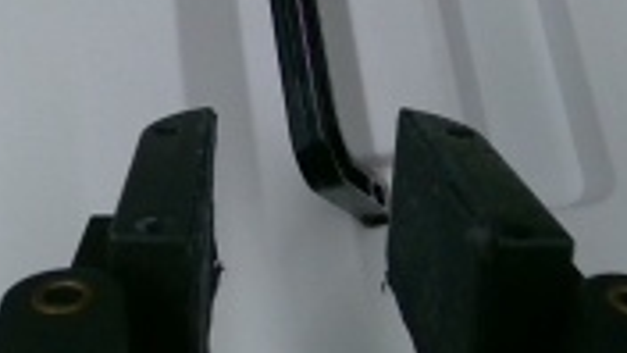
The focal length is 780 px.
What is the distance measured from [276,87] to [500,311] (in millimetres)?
106

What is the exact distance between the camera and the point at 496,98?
0.188m

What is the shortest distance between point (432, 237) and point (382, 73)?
99 millimetres

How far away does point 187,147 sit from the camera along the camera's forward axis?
9.3 centimetres

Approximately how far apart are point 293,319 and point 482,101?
69mm

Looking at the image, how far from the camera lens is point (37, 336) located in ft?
0.211

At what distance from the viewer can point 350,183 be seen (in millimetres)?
142

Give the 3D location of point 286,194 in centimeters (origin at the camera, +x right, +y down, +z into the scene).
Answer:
(-0.6, 0.4, 16.9)

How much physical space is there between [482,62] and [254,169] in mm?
63

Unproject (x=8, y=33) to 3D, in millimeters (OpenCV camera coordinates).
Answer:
(-69, -32, 168)

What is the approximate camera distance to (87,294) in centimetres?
7.0

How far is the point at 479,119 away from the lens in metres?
0.185

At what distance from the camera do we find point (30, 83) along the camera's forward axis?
166mm

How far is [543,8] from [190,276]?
150 mm

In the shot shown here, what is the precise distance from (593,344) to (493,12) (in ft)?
0.455

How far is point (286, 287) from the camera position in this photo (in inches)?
6.47

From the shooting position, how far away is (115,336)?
6.5 centimetres

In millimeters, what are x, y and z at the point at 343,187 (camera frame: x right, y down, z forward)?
(5, 2, 140)
